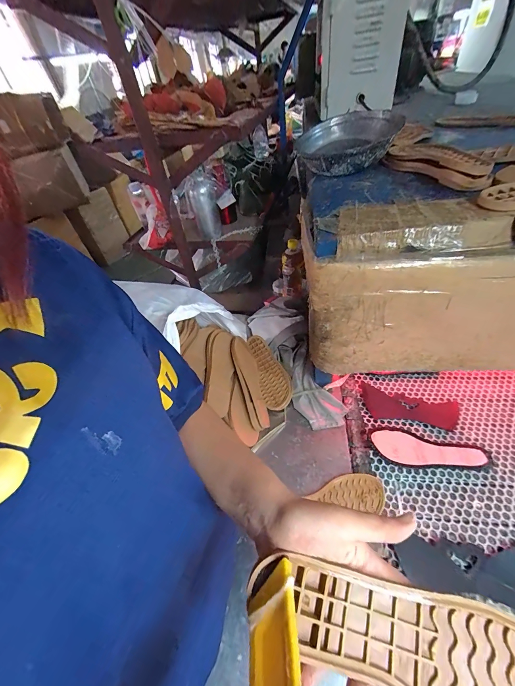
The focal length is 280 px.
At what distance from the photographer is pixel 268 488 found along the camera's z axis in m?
0.23

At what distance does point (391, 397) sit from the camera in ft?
2.29

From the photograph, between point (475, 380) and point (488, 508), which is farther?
point (475, 380)

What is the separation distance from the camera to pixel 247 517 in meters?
0.24

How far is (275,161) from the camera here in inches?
53.11

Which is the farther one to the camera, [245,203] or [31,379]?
[245,203]

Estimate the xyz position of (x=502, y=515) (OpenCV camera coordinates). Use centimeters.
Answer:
(43.9, 30.9, 50.2)

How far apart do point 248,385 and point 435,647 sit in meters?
0.48

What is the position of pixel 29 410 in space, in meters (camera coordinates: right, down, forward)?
(-0.124, 0.037, 0.152)

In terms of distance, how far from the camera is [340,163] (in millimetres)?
565

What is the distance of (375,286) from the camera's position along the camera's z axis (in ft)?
1.50

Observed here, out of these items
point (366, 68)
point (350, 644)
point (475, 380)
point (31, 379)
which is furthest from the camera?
point (366, 68)

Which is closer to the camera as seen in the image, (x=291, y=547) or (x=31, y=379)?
(x=31, y=379)

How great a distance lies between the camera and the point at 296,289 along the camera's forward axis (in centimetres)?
88.0

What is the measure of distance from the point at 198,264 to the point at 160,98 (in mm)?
570

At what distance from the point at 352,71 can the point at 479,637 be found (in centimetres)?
149.3

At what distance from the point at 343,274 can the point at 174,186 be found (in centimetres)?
63.4

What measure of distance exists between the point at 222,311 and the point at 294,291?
1.172 feet

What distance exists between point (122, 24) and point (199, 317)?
0.64m

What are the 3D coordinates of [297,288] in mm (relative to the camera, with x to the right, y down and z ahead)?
(125, -171, 877)

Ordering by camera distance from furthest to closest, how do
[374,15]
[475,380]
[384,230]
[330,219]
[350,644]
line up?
[374,15] → [475,380] → [330,219] → [384,230] → [350,644]

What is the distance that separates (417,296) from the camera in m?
0.46

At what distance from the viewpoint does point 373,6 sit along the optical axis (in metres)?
0.83
